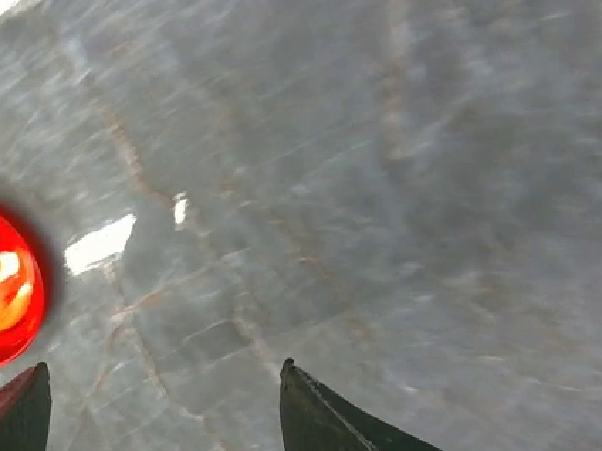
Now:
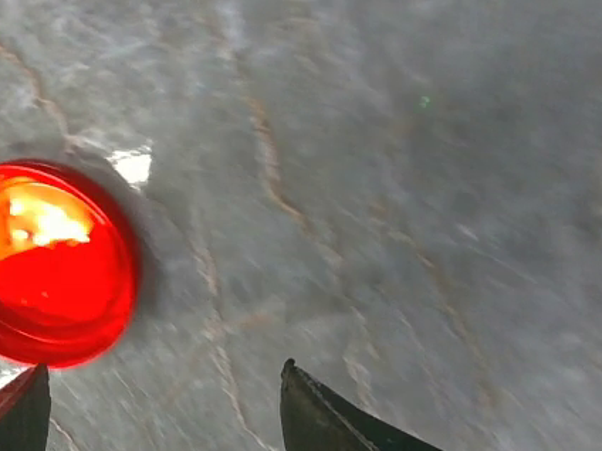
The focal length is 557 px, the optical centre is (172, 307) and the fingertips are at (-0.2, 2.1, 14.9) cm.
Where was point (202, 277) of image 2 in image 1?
[100, 267]
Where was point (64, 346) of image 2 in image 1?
out of view
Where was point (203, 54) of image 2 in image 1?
[61, 83]
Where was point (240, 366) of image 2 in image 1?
[151, 342]
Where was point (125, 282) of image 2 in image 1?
[37, 283]
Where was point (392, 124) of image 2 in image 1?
[218, 110]
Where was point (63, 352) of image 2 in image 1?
out of view
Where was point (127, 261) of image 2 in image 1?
[35, 264]
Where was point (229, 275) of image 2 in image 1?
[122, 261]
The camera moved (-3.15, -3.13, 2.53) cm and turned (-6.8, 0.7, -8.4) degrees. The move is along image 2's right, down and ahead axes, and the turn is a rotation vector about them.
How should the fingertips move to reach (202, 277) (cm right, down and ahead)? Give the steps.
In image 1: (100, 267)
Lens distortion: small
With the camera's turn undone = (100, 267) rotated by (6.8, -0.7, 8.4) degrees = (103, 189)
Disparity in x = 103 − 202 = -99 px
Pixels from centre = 103 − 172 = -69 px
Depth = (focal length × move right − pixels from centre × move ahead) / disparity = (557 × (-3.15) − (-69) × 2.53) / (-99) = (-1754.55 − (-174.57)) / (-99) = -1579.98 / (-99) = 16.0 cm
Right of the camera = (x − centre x) × depth / focal length = (202 − 172) × 16.0 / 557 = 0.9 cm
Down from the camera = (y − centre y) × depth / focal length = (277 − 307) × 16.0 / 557 = -0.9 cm
From the fingertips = (right, down, depth) − fingertips = (0.9, -0.9, 16.0) − (-0.2, 2.1, 14.9) = (1.1, -3.0, 1.1) cm
Between the fingers? no
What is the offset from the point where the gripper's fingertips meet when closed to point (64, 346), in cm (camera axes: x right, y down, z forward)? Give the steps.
In image 1: out of view, so can't triangulate
Depth ≈ 17.4 cm
Right of the camera = (x − centre x) × depth / focal length = (64 − 172) × 17.4 / 557 = -3.4 cm
Down from the camera = (y − centre y) × depth / focal length = (346 − 307) × 17.4 / 557 = 1.2 cm
From the fingertips = (right, down, depth) − fingertips = (-3.4, 1.2, 17.4) − (-0.2, 2.1, 14.9) = (-3.2, -0.9, 2.5) cm
Between the fingers? no
